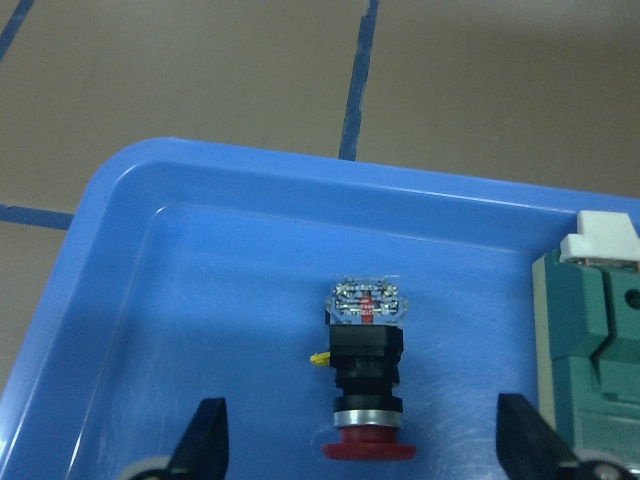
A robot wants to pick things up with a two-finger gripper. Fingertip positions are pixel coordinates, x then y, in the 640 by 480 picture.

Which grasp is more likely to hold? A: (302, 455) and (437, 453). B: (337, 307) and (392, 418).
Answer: A

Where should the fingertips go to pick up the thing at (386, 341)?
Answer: [[303, 359], [423, 362]]

